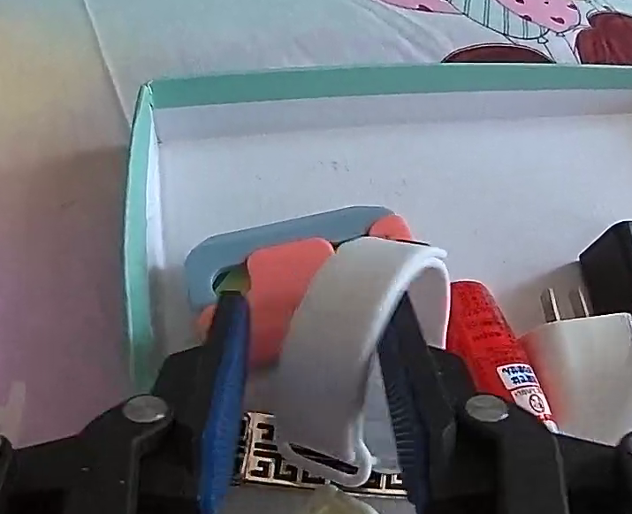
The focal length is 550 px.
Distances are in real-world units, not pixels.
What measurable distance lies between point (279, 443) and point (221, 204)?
0.093 m

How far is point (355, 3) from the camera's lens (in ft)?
0.843

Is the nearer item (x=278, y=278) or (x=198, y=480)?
(x=198, y=480)

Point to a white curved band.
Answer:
(356, 340)

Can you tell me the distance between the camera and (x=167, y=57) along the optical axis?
0.218 m

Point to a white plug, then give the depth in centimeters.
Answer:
(595, 371), 14.4 centimeters

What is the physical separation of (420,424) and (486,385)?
67 mm

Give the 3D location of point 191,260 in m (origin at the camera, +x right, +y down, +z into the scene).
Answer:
(-0.036, 0.002, 0.155)

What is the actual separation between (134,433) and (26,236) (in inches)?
4.86

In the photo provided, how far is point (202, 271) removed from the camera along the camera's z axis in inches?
6.05

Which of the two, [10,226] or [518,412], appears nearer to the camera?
[518,412]

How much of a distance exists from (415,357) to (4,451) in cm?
6.8

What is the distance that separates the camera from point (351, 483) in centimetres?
12.4

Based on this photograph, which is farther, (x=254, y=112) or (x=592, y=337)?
(x=254, y=112)

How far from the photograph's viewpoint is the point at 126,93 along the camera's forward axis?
0.204 meters

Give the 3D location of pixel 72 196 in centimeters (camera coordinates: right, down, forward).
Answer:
(-8.7, -1.9, 18.0)

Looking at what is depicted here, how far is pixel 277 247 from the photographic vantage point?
6.23 inches

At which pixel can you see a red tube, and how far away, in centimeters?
[493,344], 14.7 centimeters

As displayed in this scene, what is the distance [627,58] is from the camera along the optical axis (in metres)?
0.267

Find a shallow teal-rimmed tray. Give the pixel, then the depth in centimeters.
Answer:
[137, 233], 15.1 centimeters

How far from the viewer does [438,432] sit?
0.077m
